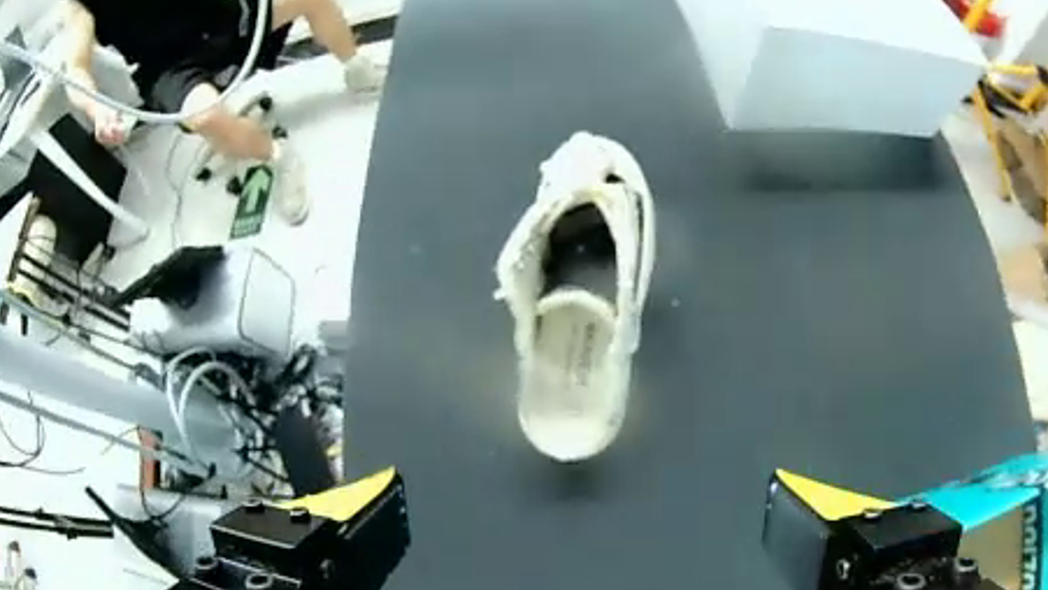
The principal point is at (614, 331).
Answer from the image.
(1) Taking the camera as the origin, where is the shoe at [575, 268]? Express it as x, y, z in millimetres along x right, y forward, z up.
Solution: [-14, 414, 36]
